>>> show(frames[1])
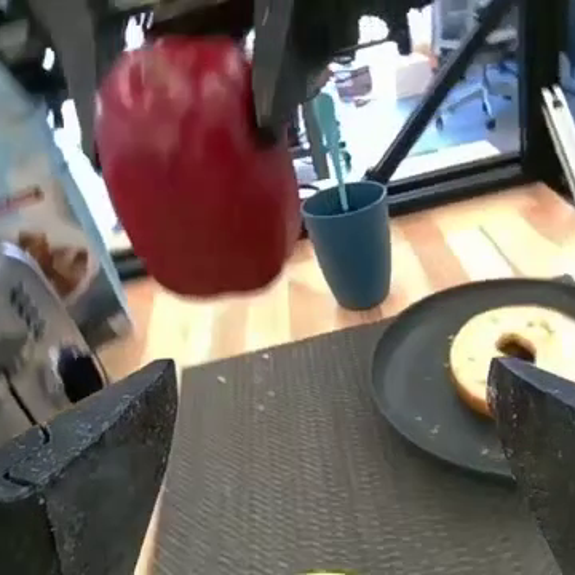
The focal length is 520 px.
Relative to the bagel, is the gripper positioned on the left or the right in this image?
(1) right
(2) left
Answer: (2)
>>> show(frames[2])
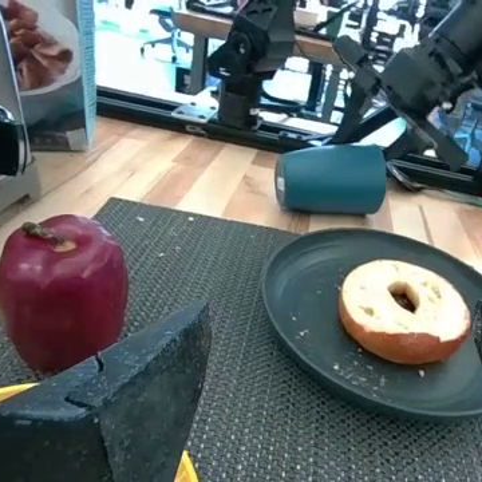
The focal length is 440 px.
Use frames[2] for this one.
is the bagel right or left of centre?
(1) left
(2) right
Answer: (2)
